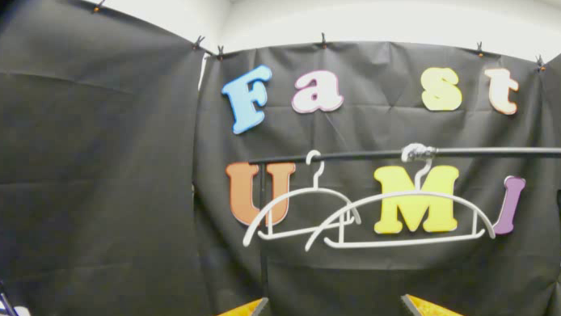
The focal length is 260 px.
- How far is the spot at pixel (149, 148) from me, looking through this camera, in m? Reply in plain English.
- About 1.019m.
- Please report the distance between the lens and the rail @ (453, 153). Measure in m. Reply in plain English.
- 0.395m or so.
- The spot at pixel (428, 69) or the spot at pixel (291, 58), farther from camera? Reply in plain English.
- I'd go with the spot at pixel (291, 58).
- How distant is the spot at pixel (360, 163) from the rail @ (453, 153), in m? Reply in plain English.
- Roughly 0.584m in a straight line.
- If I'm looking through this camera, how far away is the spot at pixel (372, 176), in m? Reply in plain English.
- 0.955m or so.
